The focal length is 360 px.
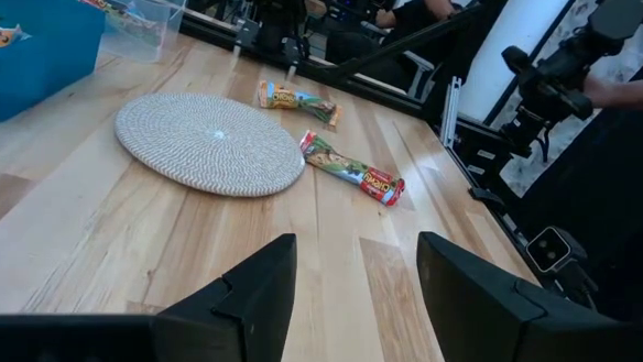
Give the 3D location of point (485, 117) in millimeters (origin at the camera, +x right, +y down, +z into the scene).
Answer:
(1550, -604, 3350)

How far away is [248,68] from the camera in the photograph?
625mm

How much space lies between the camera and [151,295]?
0.221 m

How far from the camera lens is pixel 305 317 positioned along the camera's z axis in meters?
0.250

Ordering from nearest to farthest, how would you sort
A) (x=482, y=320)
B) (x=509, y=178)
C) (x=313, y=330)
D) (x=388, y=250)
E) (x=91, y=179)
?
1. (x=482, y=320)
2. (x=313, y=330)
3. (x=91, y=179)
4. (x=388, y=250)
5. (x=509, y=178)

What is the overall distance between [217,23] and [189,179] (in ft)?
1.738

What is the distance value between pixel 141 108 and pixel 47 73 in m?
0.081

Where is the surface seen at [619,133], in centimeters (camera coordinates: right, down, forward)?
(170.7, -27.1, 199.6)

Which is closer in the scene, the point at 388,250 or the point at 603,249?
the point at 388,250

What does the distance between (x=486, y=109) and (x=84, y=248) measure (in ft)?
11.799

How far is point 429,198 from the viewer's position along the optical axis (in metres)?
0.479

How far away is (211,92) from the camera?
0.493m

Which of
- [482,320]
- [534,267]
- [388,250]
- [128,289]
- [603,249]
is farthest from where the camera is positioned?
[603,249]

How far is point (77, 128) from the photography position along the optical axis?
326 mm

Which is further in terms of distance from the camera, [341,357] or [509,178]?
[509,178]

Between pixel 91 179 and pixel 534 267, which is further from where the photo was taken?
pixel 534 267

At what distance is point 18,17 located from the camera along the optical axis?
0.395 metres

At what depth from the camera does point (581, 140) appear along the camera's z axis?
2204 millimetres

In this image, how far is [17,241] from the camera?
0.714 feet

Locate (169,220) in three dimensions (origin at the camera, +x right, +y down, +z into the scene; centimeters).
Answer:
(-11.8, 3.1, 27.6)

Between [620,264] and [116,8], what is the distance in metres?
2.349

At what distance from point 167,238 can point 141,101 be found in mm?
197

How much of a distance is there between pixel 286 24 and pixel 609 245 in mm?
2131
